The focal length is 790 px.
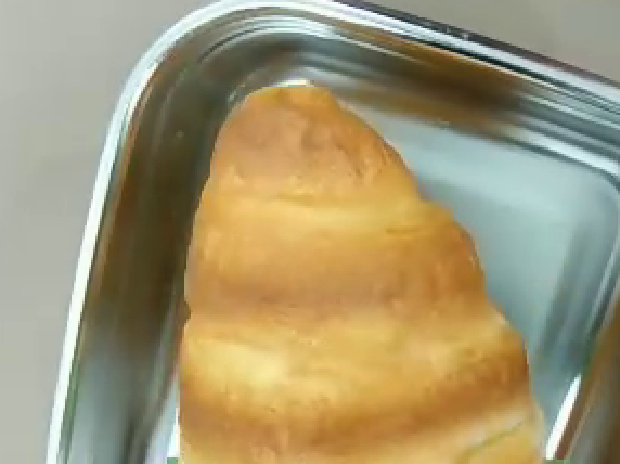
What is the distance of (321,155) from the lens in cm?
11.4

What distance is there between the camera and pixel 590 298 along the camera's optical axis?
184mm

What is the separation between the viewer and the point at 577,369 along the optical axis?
188 mm

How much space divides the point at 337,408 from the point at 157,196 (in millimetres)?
66

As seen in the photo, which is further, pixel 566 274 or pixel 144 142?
pixel 566 274

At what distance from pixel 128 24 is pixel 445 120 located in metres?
0.080

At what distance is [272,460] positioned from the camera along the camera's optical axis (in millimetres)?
110

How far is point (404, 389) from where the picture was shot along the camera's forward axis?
0.110 meters

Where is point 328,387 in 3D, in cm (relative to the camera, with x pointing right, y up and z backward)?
(0.2, -2.2, -10.9)

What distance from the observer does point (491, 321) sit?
4.66 inches

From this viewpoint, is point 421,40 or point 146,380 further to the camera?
point 146,380

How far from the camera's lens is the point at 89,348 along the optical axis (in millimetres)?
148

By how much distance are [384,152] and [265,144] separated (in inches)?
0.70

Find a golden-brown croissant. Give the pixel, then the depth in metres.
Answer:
(352, 400), 0.108 metres

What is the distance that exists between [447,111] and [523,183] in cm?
2.5

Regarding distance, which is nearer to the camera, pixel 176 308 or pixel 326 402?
pixel 326 402

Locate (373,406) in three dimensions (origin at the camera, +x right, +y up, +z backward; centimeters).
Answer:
(0.9, -2.5, -10.9)

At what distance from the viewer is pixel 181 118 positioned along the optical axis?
0.496ft
